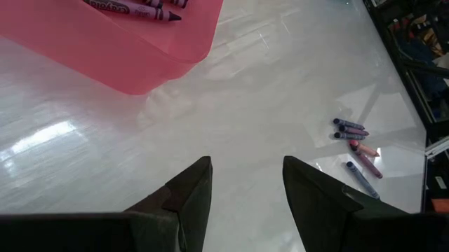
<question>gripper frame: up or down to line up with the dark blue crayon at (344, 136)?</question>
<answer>down</answer>
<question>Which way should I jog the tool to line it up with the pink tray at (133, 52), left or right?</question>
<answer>left</answer>
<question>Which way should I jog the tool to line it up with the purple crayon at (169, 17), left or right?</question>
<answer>left</answer>
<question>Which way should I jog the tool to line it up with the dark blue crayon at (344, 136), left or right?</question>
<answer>right</answer>
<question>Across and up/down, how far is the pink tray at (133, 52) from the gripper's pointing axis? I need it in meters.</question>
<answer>0.057 meters left and 0.053 meters up</answer>
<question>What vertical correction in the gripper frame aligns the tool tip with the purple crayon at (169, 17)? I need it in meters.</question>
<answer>0.079 meters up</answer>
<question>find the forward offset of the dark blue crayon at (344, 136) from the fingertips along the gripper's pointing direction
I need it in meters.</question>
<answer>0.241 meters</answer>
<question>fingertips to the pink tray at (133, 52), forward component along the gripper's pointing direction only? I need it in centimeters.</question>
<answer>2.4 centimeters</answer>
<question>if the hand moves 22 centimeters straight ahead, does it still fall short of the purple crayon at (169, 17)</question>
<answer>no</answer>
